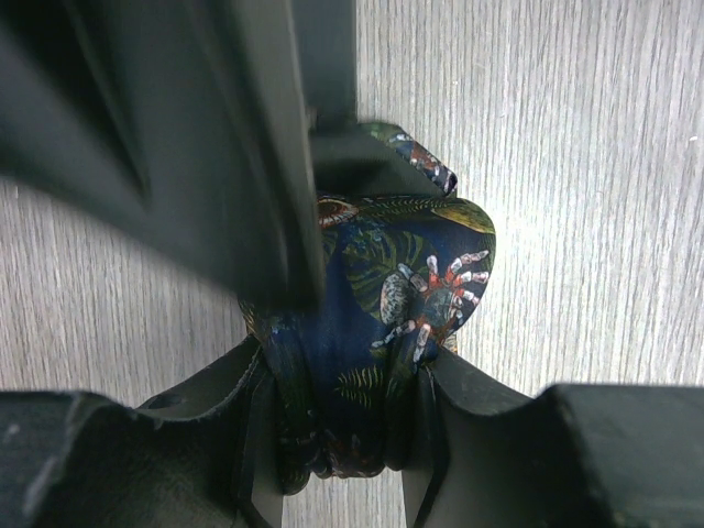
**Question:** Depth to the spot at (595, 393), please.
A: 3.4cm
B: 2.2cm
**Answer:** A: 3.4cm

**Question:** Depth to the spot at (369, 380), please.
A: 2.3cm
B: 9.3cm
C: 4.6cm
**Answer:** B: 9.3cm

**Question:** Depth to the spot at (505, 342), please.
A: 15.9cm
B: 53.1cm
C: 96.9cm
D: 29.0cm
**Answer:** A: 15.9cm

**Question:** Depth to the spot at (498, 452), please.
A: 5.0cm
B: 2.4cm
**Answer:** A: 5.0cm

